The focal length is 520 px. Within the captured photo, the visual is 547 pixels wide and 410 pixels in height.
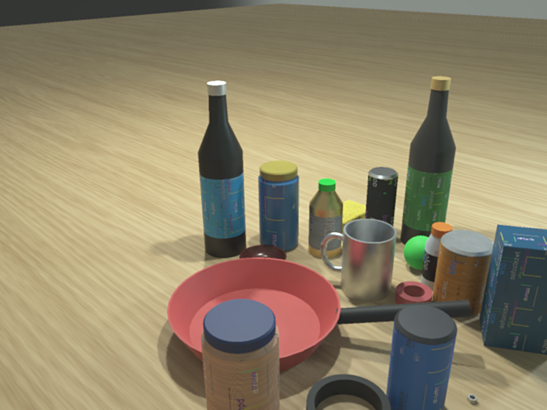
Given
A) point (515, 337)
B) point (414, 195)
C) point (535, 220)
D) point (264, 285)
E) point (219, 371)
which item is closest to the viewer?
point (219, 371)

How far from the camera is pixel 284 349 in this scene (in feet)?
2.290

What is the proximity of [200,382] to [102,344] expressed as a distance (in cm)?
16.1

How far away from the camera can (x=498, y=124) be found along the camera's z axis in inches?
65.02

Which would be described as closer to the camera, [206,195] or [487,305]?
[487,305]

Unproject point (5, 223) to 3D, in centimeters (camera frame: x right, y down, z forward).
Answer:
(-54.3, 3.7, 105.7)

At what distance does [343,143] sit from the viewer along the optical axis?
1.500 meters

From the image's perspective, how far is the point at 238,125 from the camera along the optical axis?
1.674 metres

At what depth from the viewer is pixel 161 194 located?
3.873ft

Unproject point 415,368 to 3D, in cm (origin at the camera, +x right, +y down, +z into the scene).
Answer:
(15.0, 17.4, 55.2)

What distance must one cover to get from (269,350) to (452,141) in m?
0.528

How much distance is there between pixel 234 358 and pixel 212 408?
0.279 ft

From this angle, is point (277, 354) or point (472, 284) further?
point (472, 284)

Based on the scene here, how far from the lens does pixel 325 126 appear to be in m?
1.657

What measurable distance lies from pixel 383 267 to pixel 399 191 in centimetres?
43.7

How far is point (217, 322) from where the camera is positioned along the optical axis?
53.4 centimetres

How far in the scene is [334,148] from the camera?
1457 mm
